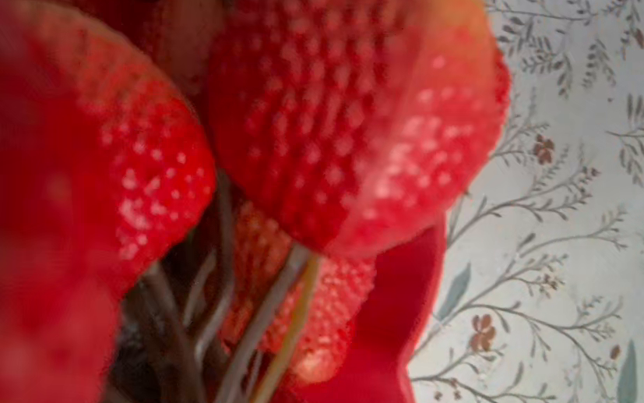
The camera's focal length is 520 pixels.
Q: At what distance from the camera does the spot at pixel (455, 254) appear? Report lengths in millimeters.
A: The spot at pixel (455, 254) sits about 240 mm away.
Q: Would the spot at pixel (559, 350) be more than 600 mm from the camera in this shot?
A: no
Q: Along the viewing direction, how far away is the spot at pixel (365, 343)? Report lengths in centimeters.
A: Approximately 15.4 cm.
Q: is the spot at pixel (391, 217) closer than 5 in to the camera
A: yes
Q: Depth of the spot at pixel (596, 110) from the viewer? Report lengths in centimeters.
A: The depth is 31.0 cm.
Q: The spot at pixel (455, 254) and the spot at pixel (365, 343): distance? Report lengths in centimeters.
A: My estimate is 9.7 cm.
